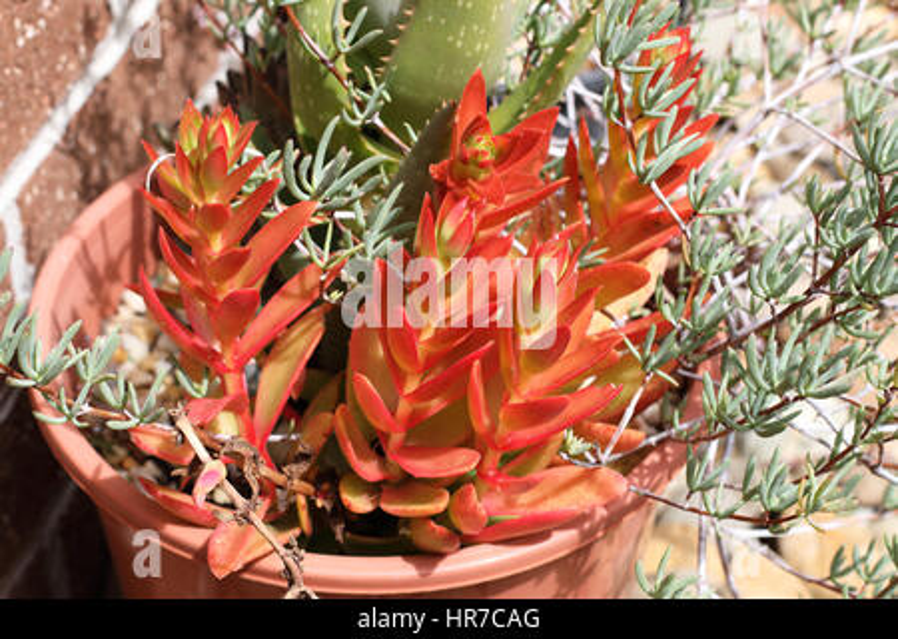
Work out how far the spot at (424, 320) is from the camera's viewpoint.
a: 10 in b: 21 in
b

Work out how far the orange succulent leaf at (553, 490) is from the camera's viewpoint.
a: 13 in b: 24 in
b

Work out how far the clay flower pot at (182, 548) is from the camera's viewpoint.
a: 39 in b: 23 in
b

